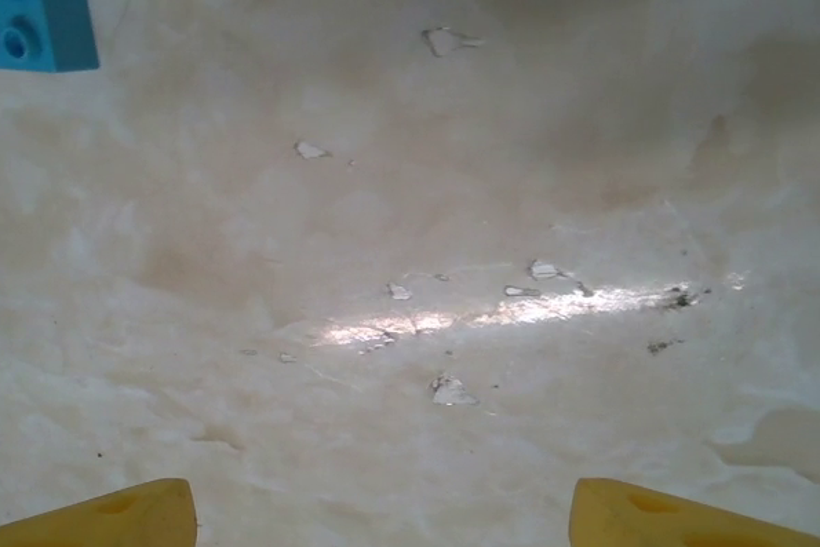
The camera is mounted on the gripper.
[INFO] fingertips to the loose blue lego at (21, 17) along approach axis (centimeters): 10.9
[INFO] the loose blue lego at (21, 17) lateral position vs fingertips (centimeters): left by 10.5
